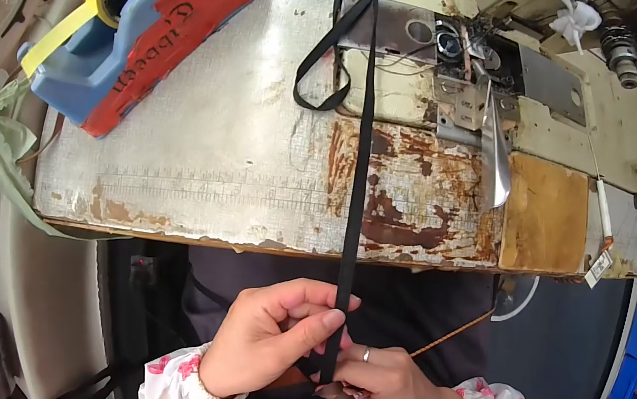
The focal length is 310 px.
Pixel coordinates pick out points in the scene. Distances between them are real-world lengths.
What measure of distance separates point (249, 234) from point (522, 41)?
327mm

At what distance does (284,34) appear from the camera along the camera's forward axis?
23.0 cm

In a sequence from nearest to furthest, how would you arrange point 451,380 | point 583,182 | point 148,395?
point 148,395, point 583,182, point 451,380

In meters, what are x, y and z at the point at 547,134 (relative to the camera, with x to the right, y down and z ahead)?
(0.219, -0.068, 0.239)

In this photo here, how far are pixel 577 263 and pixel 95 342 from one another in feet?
1.92

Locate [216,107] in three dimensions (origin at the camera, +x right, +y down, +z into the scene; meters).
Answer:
(-0.077, -0.071, 0.222)

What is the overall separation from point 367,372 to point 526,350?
163.9 centimetres

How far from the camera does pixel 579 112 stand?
0.25 meters

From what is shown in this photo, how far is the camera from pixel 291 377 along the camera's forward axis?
0.929 feet

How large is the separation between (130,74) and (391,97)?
197mm

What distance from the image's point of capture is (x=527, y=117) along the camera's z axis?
0.782 feet

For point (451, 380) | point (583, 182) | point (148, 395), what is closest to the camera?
point (148, 395)

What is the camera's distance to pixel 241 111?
8.79 inches

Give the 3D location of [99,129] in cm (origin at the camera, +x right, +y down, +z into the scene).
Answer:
(-17.5, -5.9, 20.2)

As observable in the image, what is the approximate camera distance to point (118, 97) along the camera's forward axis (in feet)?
0.63

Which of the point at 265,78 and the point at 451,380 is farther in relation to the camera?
the point at 451,380

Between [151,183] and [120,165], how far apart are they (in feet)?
0.11

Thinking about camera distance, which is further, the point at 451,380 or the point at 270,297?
the point at 451,380

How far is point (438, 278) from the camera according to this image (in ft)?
1.33

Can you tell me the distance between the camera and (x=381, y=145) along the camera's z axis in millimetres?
230

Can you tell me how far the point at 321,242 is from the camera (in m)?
0.22

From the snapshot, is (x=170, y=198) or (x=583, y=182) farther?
(x=583, y=182)

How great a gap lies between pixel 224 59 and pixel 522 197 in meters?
0.27
